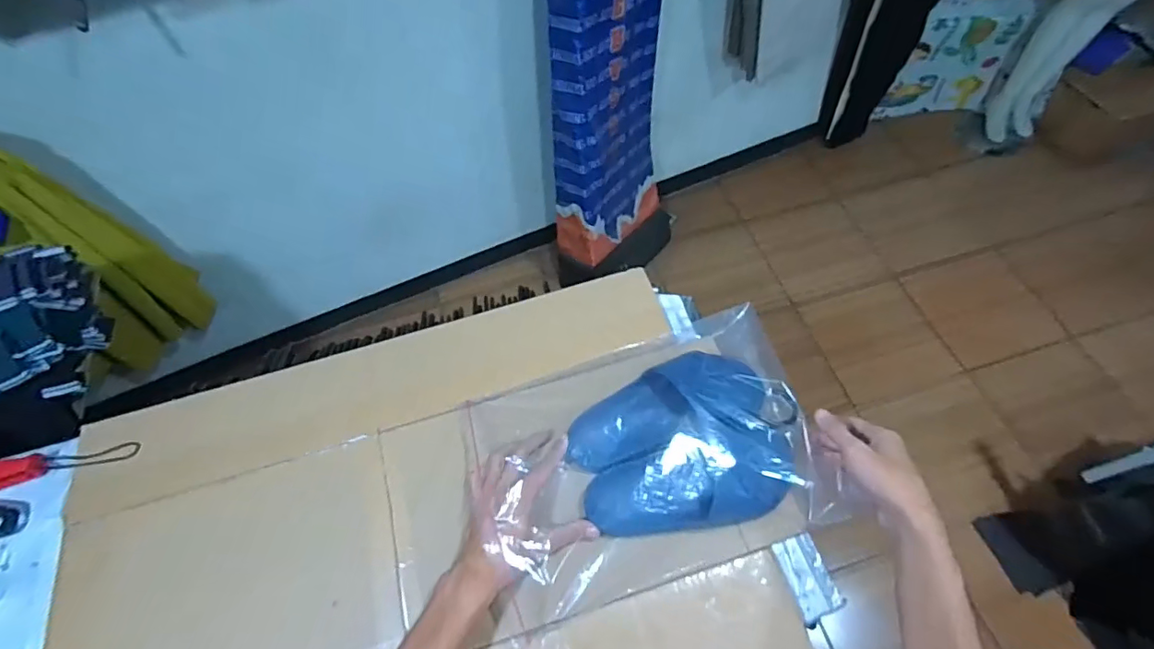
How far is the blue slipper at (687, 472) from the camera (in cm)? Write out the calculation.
Edge pixels: (582, 506), (789, 468)
Real size parallel to the image plane ≈ 22.4 cm
Apparent size = √((789 − 582)² + (506 − 468)²) = 210 px
Focal length ≈ 520 px
Depth = focal length × real size / apparent size = 520 × 22.4 / 210 = 55.5 cm
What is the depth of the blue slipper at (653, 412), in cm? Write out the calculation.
Edge pixels: (565, 456), (764, 391)
Real size parallel to the image plane ≈ 23.8 cm
Apparent size = √((764 − 565)² + (456 − 391)²) = 209 px
Depth = focal length × real size / apparent size = 520 × 23.8 / 209 = 59.2 cm
